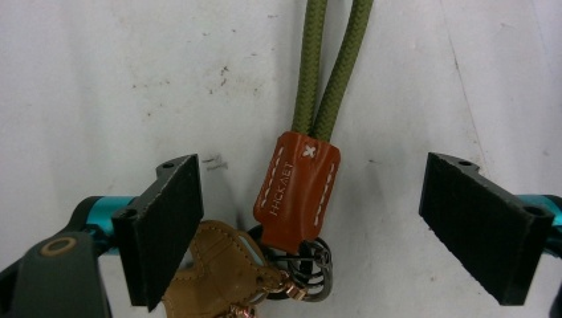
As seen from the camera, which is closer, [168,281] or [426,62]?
[168,281]

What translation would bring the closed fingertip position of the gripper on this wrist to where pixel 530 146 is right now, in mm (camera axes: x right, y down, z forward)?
(90, -13, 0)

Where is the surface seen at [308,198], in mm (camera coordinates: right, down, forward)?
(9, 13, 95)

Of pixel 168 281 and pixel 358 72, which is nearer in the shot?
pixel 168 281

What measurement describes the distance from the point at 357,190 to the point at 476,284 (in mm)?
61

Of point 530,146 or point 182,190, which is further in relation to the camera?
point 530,146

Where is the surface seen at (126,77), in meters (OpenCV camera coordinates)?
(-0.057, -0.030, 0.106)

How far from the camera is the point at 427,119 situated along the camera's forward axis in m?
0.11

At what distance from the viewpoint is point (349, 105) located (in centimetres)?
10.9

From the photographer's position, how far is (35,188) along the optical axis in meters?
0.10

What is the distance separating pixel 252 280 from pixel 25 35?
4.74 inches

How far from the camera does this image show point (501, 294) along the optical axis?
64 mm

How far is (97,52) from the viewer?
0.347 feet

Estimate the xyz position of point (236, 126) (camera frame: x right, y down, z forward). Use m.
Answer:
(-0.016, -0.012, 0.108)

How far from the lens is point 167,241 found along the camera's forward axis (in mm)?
67

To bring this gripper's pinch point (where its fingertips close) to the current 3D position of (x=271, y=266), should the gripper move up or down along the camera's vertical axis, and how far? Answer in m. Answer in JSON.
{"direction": "down", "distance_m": 0.028}

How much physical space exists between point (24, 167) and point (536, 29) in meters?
0.20

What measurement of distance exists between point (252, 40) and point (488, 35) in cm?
9.1

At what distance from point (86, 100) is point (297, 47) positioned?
81 mm

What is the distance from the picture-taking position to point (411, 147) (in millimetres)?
110

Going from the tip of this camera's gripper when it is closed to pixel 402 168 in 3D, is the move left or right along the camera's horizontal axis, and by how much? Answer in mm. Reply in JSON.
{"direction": "right", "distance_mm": 38}

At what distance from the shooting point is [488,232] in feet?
0.22

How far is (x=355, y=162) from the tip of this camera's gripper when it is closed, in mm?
21

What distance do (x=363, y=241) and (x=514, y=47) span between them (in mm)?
96

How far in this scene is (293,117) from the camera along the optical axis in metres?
0.10
